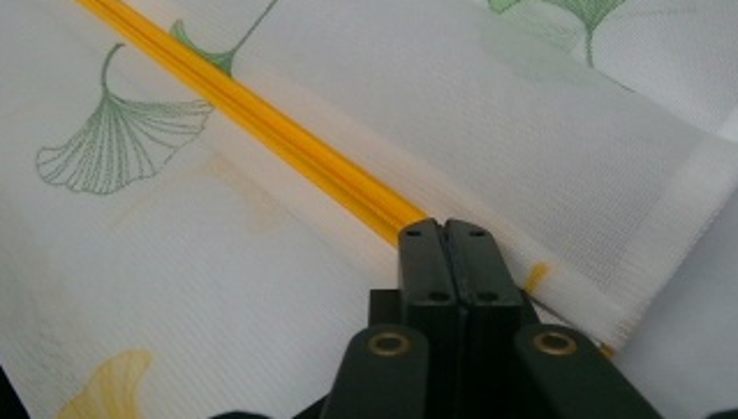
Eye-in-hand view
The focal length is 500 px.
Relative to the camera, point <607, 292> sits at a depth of 3.5 inches.
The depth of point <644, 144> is 3.9 inches.
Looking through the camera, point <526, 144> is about 4.1 inches away.
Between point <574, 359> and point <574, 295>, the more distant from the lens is point <574, 295>.
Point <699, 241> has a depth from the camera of 4.2 inches.
